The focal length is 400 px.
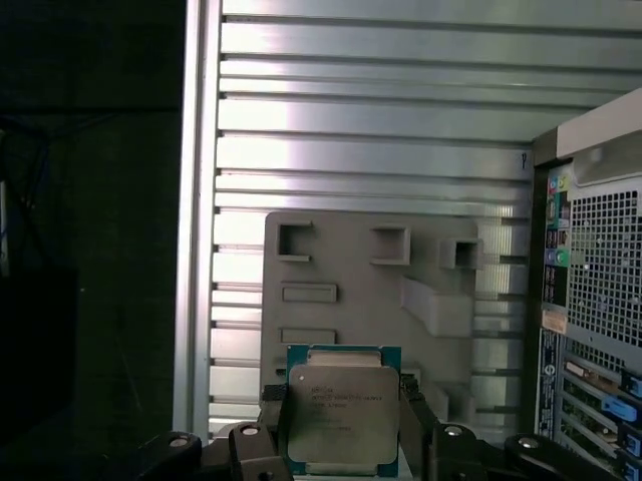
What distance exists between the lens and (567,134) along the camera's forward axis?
342 mm

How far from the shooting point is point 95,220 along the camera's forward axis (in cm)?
126.2

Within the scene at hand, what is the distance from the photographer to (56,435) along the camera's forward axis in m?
1.278

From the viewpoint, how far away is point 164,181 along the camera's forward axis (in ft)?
4.115

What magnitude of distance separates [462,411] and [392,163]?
254 millimetres

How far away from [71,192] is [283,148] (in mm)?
1133

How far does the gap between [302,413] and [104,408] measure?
1398 millimetres

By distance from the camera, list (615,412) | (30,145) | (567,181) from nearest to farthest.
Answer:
(615,412) → (567,181) → (30,145)

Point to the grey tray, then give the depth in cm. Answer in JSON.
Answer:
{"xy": [361, 282], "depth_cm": 40.9}

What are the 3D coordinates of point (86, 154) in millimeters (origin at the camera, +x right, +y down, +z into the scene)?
(-738, -286, 1254)

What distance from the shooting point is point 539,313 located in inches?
15.62

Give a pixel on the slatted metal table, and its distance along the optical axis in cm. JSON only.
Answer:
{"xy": [361, 120], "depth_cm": 41.3}

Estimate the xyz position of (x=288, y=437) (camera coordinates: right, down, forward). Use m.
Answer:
(-0.012, 0.074, 0.151)

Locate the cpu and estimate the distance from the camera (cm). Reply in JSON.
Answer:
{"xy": [343, 413], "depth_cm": 15.1}

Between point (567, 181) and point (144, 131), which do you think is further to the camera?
point (144, 131)

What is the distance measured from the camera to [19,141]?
1.204 m

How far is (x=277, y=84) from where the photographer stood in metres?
0.413

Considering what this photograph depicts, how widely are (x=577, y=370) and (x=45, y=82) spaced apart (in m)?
1.539

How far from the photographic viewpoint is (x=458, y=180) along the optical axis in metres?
0.414

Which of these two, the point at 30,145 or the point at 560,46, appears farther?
the point at 30,145
